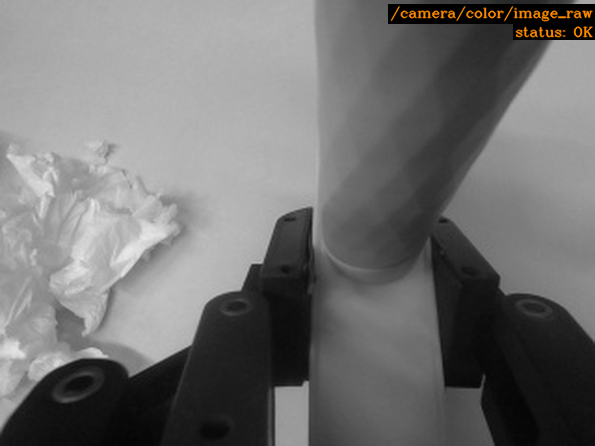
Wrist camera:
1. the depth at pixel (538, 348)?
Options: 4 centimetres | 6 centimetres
6 centimetres
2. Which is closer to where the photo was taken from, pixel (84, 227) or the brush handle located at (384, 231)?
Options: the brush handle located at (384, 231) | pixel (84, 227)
the brush handle located at (384, 231)
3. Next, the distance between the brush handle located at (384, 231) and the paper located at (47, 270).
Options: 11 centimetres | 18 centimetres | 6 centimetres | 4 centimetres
18 centimetres
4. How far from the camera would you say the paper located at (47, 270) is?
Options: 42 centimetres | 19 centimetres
19 centimetres
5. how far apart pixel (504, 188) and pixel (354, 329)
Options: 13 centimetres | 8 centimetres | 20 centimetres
13 centimetres
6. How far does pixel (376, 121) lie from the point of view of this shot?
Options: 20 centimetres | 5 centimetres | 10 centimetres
5 centimetres
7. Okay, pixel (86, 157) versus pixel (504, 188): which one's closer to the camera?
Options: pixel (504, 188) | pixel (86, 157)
pixel (504, 188)
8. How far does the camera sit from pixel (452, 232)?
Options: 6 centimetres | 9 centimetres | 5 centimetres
9 centimetres
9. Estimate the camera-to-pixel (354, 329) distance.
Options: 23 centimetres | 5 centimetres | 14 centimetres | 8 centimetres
8 centimetres
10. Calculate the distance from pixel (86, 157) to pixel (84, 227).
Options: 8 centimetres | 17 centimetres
8 centimetres
